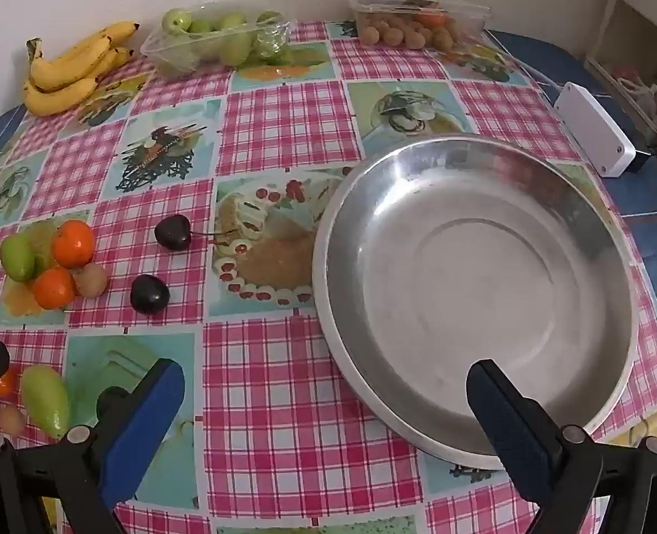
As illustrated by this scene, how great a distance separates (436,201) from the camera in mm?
245

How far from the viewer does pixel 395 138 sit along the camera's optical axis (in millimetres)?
281

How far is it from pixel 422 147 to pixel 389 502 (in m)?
0.24

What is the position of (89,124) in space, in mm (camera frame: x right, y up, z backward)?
(-297, 178, -319)

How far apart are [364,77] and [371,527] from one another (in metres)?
0.39

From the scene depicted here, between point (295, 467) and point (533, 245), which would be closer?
point (295, 467)

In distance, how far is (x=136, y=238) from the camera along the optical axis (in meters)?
0.24

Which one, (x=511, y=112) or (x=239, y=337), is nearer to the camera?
(x=239, y=337)

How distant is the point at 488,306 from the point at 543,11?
22.23 inches

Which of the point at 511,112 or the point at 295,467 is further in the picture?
the point at 511,112

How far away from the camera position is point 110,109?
0.33 m

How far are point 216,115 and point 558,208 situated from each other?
32.5cm

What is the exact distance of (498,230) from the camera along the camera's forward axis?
23.2cm

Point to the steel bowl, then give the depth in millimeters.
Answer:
[480, 284], 214 millimeters

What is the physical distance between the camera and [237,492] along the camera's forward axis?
0.516 ft

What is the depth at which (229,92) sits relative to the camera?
32.0 cm

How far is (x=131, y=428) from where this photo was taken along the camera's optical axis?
6.5cm

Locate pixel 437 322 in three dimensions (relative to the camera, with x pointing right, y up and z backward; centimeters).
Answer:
(6.9, -3.5, -20.4)
